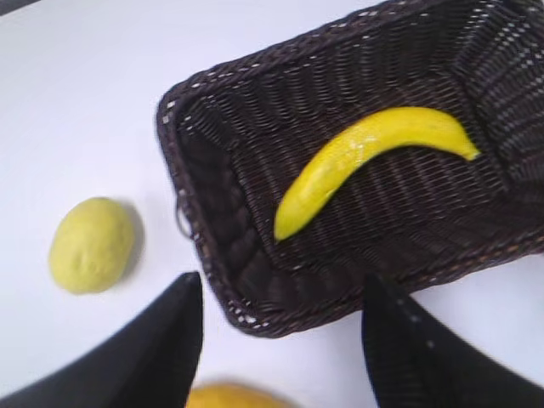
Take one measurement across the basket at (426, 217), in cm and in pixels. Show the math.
Actual size: about 20.8 cm
Edge pixels: (333, 23), (422, 288)
Size in the image = sqrt((422 - 333)^2 + (288 - 23)^2) = 280 px
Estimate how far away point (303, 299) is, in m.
0.31
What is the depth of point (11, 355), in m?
0.41
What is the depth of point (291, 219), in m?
0.37
